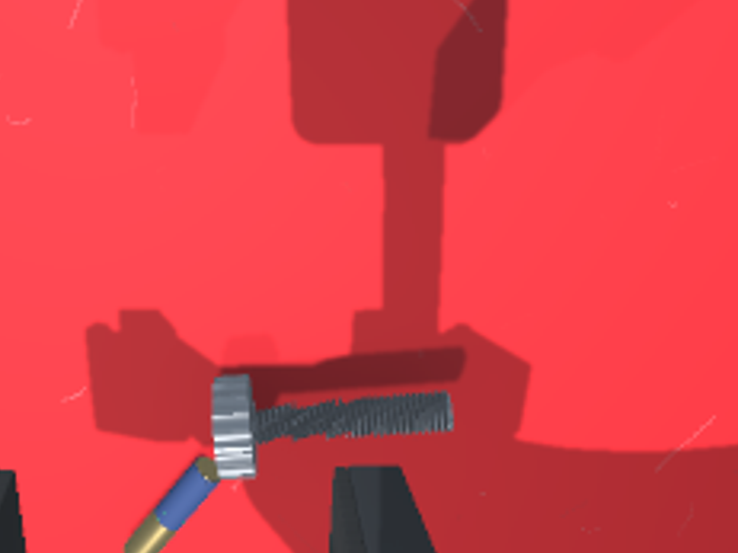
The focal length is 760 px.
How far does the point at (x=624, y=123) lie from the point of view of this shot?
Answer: 20.7cm.
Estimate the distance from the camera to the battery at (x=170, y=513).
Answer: 23.5cm.
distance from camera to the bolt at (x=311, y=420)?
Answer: 21.5cm.
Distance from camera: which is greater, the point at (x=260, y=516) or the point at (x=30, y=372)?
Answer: The point at (x=260, y=516).
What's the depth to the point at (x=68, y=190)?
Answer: 19.3cm.
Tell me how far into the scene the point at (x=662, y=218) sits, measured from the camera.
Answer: 22.1cm.
